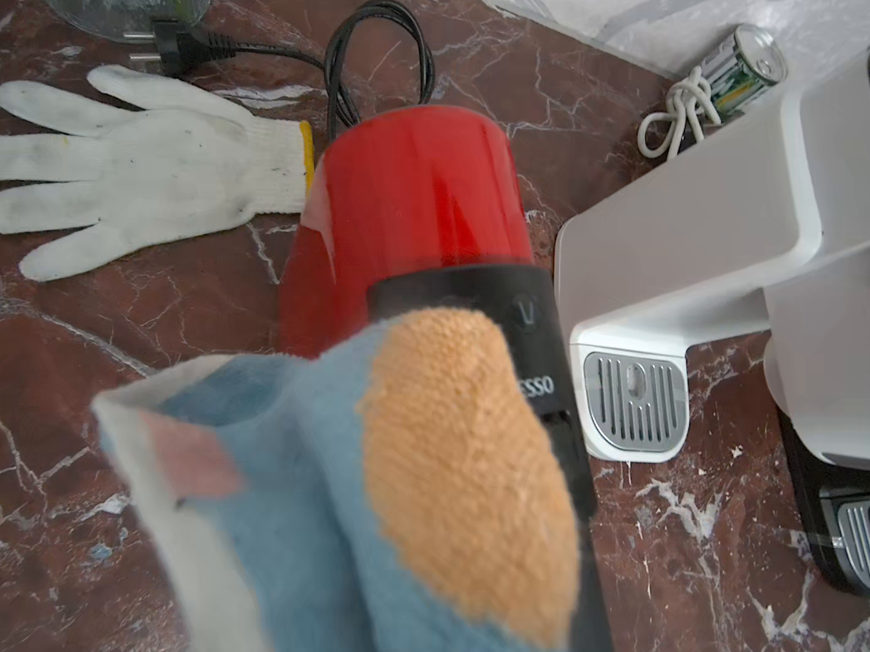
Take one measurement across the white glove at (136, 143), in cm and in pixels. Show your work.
True span ≈ 12.8 cm
Edges: (116, 65), (162, 243)
Span in pixels = √((162 − 116)² + (243 − 65)²) = 184 px
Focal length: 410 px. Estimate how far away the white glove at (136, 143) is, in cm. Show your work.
Depth = focal length × true span ÷ span in pixels = 410 × 12.8 ÷ 184 = 28.5 cm
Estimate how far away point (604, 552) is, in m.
0.326
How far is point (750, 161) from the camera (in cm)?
22.6
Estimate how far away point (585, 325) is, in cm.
33.0
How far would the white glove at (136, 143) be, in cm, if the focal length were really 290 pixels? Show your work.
Depth = focal length × true span ÷ span in pixels = 290 × 12.8 ÷ 184 = 20.2 cm
